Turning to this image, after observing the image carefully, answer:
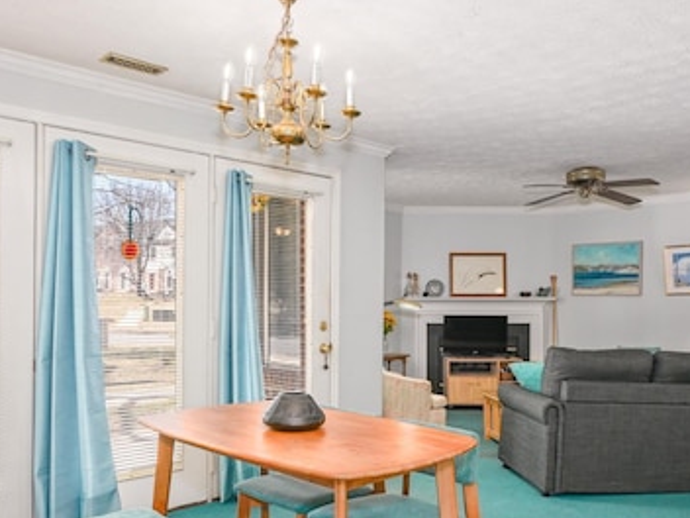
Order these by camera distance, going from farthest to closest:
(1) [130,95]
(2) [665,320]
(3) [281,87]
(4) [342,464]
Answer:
(2) [665,320] > (1) [130,95] > (3) [281,87] > (4) [342,464]

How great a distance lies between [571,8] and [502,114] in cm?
157

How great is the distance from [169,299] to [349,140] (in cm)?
182

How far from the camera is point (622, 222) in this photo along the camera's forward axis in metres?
7.53

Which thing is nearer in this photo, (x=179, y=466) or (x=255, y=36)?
(x=255, y=36)

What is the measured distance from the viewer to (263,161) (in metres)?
4.45

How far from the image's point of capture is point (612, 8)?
274 centimetres

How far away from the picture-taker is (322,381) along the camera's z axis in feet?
15.4

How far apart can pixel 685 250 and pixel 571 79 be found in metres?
4.20

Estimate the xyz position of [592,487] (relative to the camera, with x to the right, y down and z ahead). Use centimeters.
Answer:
(162, 149, 417)

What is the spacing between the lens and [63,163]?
3508 millimetres

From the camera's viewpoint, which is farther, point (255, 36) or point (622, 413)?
point (622, 413)

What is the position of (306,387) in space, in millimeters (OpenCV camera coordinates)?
(-267, 909, 4631)

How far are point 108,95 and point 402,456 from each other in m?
2.75

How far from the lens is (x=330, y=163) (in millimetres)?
4846

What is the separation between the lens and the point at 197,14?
290cm

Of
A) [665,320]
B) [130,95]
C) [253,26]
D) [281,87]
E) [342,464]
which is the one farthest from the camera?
[665,320]

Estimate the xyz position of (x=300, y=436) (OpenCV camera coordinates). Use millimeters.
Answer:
(-154, 624, 2294)

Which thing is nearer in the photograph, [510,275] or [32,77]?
[32,77]

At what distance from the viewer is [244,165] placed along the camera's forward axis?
14.3ft

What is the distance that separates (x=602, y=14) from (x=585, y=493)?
2956 mm

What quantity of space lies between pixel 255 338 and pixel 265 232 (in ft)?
2.54

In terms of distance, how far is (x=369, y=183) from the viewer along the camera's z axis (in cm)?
513
